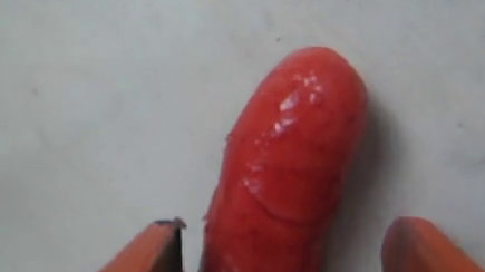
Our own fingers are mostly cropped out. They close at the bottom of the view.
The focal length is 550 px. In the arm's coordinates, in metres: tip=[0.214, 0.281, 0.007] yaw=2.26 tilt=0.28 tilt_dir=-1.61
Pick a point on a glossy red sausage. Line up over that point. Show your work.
Glossy red sausage: pixel (292, 141)
Where the gripper would land: (289, 259)
Error right in the image: about 0.002 m
Error up in the image: about 0.029 m
Image right, in the arm's axes = (cos(yaw), sin(yaw)) = (cos(2.26), sin(2.26)) = (-0.636, 0.772)
Image up, in the arm's axes = (-sin(yaw), cos(yaw)) = (-0.772, -0.636)
Move = error right * image right + error up * image up = 0.002 * (-0.636, 0.772) + 0.029 * (-0.772, -0.636) = (-0.024, -0.017) m
Goal = tip + move = (0.214, 0.281) + (-0.024, -0.017) = (0.190, 0.264) m
Distance to move = sqrt((-0.024)^2 + (-0.017)^2) = 0.029 m
Lined up before moving (within 0.02 m)? 0.029 >= 0.02, so no
